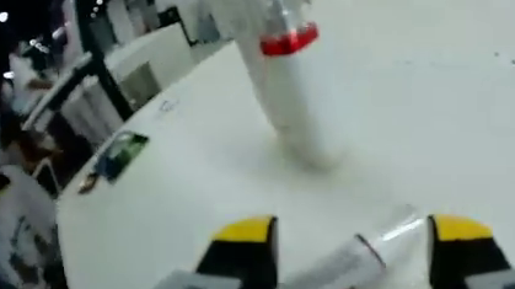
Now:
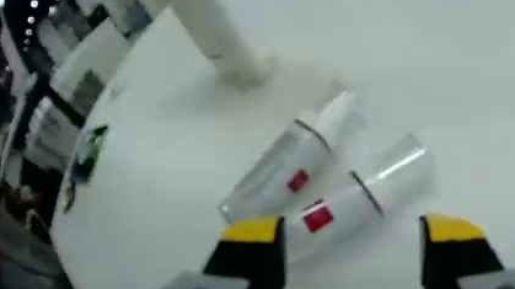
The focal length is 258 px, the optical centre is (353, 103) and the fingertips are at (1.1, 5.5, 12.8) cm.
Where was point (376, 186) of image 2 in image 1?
out of view
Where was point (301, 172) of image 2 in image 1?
[351, 288]
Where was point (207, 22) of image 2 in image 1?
[282, 93]
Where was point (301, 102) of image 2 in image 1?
[364, 209]
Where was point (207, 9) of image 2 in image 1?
[285, 81]
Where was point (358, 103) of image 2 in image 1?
[421, 223]
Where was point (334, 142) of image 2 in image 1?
[389, 260]
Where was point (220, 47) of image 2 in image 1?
[290, 120]
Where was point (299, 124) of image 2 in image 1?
[359, 239]
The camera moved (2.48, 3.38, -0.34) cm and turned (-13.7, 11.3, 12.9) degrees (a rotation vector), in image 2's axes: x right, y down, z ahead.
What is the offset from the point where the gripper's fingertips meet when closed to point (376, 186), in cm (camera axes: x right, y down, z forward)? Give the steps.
Match in image 1: out of view, so can't triangulate
Depth: about 12.8 cm
Right of the camera: about 1.2 cm
Down from the camera: about 4.3 cm
From the fingertips = (right, down, depth) - fingertips = (1.2, 4.3, 12.8) - (1.1, 5.5, 12.8) = (0.1, -1.2, 0.0) cm
Would the fingertips close on that exact spot? maybe
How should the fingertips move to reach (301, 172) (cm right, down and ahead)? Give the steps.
Match in image 1: (351, 288)
Lens distortion: too large to triangulate
Depth: about 15.2 cm
Right of the camera: about -3.2 cm
Down from the camera: about 4.2 cm
From the fingertips = (right, down, depth) - fingertips = (-3.2, 4.2, 15.2) - (1.1, 5.5, 12.8) = (-4.3, -1.3, 2.4) cm
Would the fingertips close on that exact spot? no
